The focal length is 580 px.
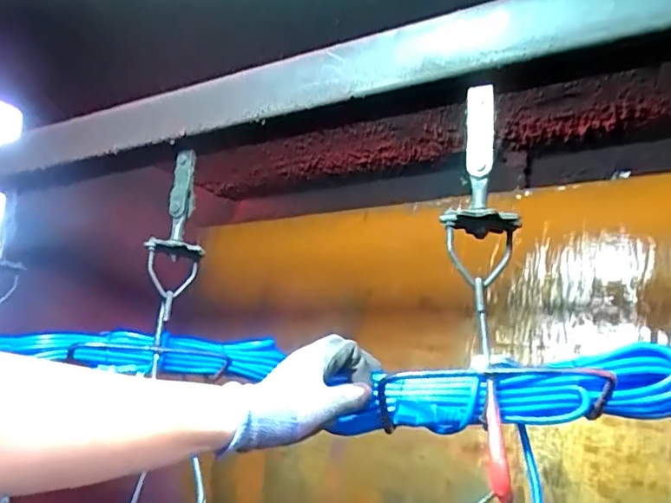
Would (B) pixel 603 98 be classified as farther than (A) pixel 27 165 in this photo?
Yes

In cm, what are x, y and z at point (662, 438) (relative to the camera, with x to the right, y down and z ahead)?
(59.6, 34.1, 105.5)

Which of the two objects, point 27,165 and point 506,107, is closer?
point 27,165

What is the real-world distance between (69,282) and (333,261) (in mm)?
657

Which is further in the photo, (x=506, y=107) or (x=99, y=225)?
(x=99, y=225)

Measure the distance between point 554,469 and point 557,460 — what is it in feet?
0.067

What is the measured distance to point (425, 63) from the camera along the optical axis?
567 millimetres

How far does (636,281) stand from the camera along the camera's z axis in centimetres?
117.5

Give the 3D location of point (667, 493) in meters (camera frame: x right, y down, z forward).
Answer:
(0.592, 0.432, 1.031)

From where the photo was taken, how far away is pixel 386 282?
1.466 metres

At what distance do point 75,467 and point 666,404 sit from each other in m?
0.504

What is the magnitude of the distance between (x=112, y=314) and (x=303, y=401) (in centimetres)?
101.9

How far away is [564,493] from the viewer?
1138mm

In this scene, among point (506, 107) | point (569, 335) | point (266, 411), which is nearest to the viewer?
point (266, 411)

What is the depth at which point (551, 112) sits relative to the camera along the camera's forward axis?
1.188 meters

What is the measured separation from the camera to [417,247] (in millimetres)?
1378

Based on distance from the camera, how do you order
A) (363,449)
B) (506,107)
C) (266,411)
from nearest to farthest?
(266,411), (506,107), (363,449)

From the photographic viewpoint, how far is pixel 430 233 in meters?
1.339

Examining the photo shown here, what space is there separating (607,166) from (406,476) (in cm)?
87.5

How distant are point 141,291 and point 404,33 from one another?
3.410 feet

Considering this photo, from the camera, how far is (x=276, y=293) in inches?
67.77

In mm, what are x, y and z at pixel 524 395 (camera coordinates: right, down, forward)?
(181, 138, 554)

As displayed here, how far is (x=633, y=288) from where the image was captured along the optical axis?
47.18 inches
